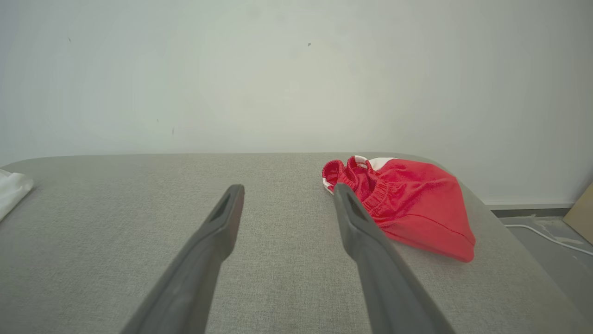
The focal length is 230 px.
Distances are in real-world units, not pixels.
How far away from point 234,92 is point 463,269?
1.751ft

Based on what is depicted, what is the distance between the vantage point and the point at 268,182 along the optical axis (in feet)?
1.224

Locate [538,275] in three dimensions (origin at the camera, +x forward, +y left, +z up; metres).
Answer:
(0.227, -0.256, -0.093)

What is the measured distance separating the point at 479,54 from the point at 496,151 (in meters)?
0.249

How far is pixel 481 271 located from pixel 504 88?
0.477 m

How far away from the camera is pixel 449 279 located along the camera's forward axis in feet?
0.751

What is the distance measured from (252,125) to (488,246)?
0.508 meters

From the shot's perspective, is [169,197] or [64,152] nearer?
[169,197]

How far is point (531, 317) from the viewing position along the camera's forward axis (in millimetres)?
194

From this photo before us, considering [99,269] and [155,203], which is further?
[155,203]

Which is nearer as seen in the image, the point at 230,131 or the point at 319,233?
the point at 319,233

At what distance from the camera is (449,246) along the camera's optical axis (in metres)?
0.226

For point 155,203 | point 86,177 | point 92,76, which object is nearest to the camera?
point 155,203

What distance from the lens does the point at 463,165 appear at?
1.929 feet

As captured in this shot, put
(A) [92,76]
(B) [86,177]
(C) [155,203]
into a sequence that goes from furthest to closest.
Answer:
(A) [92,76], (B) [86,177], (C) [155,203]

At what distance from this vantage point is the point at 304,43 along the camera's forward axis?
1.549 feet

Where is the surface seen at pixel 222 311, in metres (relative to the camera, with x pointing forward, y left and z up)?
(0.210, 0.068, -0.115)

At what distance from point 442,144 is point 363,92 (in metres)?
0.242

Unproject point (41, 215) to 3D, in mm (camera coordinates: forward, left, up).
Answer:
(335, 396, -44)

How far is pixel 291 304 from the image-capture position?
0.214 metres

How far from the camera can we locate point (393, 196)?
263 mm

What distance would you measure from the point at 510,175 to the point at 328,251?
645 mm

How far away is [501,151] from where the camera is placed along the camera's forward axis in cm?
56.2
